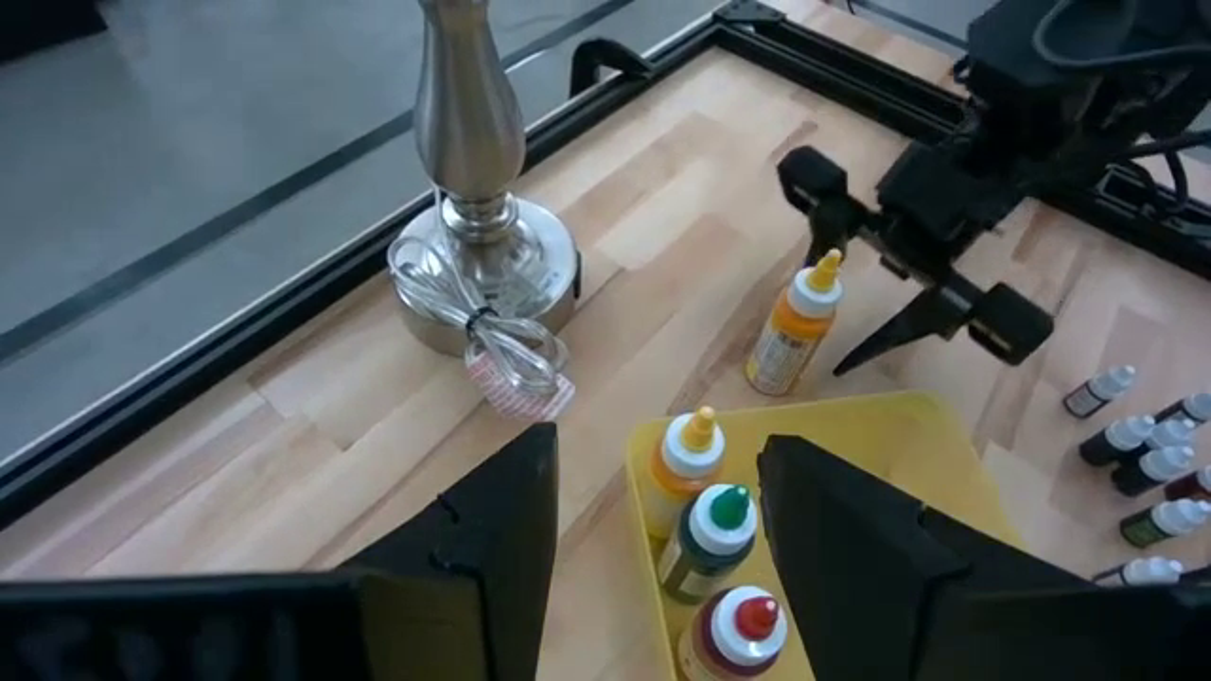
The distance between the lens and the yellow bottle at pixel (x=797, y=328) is 35.5 cm.
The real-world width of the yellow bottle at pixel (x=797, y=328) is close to 3.2 cm.
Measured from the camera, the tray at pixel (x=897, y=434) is 36.5 cm away.
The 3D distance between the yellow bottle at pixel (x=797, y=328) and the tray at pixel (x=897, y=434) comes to 9.0 cm.
